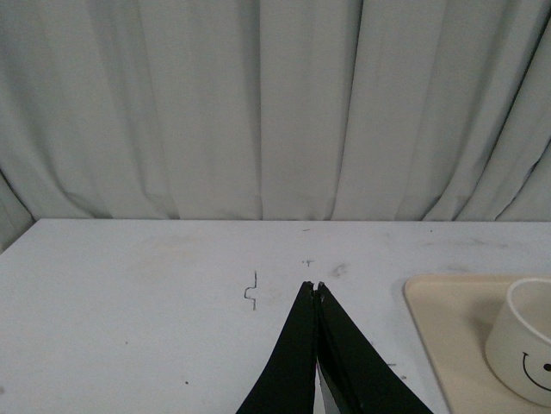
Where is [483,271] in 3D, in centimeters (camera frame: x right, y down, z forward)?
(29.8, 8.4, 48.8)

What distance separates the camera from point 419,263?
0.502 m

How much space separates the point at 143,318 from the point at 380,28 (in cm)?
44.3

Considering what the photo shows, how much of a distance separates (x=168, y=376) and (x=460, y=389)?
0.294m

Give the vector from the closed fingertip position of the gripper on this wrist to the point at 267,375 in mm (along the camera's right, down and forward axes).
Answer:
(-10, 10, -36)

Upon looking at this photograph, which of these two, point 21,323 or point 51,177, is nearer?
point 21,323

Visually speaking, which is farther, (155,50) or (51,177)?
(51,177)

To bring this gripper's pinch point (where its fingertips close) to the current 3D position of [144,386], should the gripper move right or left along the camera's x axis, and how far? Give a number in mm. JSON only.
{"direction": "left", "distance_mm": 141}

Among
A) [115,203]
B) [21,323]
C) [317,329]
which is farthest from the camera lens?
[115,203]

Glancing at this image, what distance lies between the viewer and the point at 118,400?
1.084 ft

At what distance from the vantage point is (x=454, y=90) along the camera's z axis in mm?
459

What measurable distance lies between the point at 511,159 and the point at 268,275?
1.300ft

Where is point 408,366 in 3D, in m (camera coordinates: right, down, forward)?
(0.141, 0.163, 0.362)

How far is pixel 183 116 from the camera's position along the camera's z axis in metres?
0.461

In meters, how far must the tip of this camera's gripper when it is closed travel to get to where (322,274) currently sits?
0.390

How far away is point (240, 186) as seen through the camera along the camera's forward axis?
538mm

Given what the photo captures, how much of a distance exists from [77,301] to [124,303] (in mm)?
62

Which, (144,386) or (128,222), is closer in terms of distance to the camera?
(144,386)

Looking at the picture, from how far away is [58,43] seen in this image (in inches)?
15.97

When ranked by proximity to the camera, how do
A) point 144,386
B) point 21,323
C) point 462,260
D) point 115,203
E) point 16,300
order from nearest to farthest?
point 144,386 < point 21,323 < point 16,300 < point 462,260 < point 115,203

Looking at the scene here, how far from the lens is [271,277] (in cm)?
47.7

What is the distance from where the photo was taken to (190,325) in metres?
0.407

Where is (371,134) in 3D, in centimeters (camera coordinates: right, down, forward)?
(13.4, -10.7, 47.7)

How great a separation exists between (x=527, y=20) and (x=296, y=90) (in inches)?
11.03

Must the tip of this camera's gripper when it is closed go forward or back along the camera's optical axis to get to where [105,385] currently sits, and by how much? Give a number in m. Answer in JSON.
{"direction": "forward", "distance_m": 0.241}

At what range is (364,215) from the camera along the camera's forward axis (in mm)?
579

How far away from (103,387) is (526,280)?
44.0 centimetres
